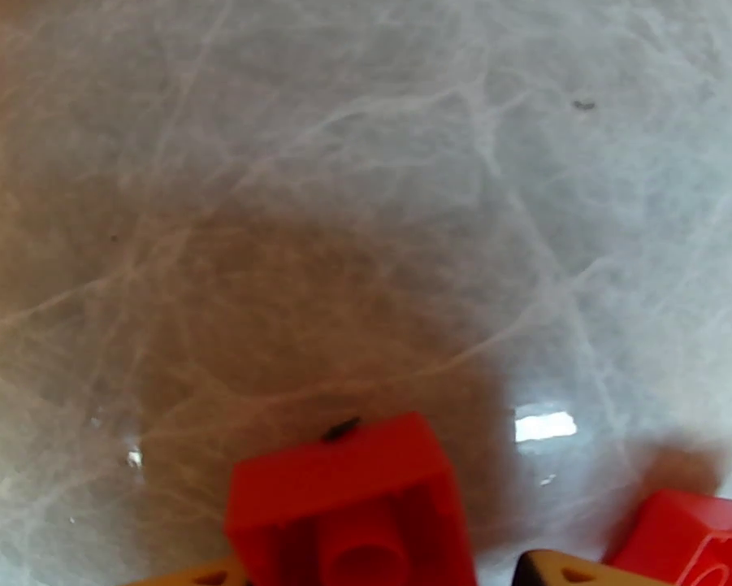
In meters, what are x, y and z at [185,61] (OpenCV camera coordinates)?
(-0.028, -0.036, 0.076)

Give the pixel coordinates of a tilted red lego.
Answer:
[360,535]

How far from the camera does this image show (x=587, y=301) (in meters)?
0.09

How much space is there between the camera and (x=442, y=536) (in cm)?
7.0

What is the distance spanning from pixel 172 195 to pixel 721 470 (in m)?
0.13

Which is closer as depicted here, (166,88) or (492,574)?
(166,88)

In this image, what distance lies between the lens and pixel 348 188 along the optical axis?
8.3cm

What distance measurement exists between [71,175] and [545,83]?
0.261ft

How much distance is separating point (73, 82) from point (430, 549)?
90mm

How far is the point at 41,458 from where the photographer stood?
0.278 feet

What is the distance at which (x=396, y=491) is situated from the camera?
69mm

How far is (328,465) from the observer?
7.9 cm

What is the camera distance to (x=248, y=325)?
8.5 cm

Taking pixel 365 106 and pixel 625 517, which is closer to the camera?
pixel 365 106

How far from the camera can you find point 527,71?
83 millimetres

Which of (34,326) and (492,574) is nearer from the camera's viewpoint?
(34,326)

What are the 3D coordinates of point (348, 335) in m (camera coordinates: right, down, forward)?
(-0.003, 0.007, 0.088)
